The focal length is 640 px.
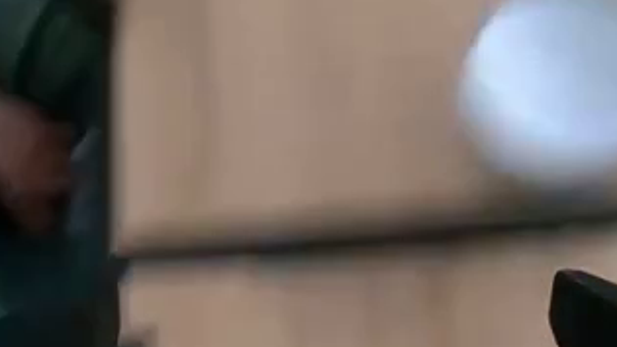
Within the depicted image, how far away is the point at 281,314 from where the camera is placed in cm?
36.3

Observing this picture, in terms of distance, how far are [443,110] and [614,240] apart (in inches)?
4.35

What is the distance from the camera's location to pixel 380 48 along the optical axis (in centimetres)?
36.7

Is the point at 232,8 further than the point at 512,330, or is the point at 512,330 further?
the point at 232,8

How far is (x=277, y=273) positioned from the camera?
0.366 meters

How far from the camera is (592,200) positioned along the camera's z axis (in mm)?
336

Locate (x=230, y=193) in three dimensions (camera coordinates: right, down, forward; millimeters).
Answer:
(-47, 12, 377)

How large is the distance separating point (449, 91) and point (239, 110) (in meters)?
0.123

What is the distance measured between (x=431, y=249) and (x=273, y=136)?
0.367 feet

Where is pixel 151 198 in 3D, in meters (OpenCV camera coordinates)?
(-0.097, 0.016, 0.390)

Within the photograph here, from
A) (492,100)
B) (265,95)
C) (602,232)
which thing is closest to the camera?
(492,100)

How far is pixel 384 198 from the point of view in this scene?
35.6cm

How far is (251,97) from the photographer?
382 millimetres

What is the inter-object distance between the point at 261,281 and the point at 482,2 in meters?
0.201

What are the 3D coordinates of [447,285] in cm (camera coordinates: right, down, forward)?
(7.5, 6.0, 34.3)

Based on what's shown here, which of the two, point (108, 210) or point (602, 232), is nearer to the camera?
point (602, 232)

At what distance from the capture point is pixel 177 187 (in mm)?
387

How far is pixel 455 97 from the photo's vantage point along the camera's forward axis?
355 millimetres

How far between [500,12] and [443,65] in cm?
14.1

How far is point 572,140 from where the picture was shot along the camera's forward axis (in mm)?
204

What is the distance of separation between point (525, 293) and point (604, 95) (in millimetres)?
159

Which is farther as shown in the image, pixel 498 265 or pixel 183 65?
pixel 183 65

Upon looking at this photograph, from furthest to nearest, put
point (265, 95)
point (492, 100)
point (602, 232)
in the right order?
1. point (265, 95)
2. point (602, 232)
3. point (492, 100)
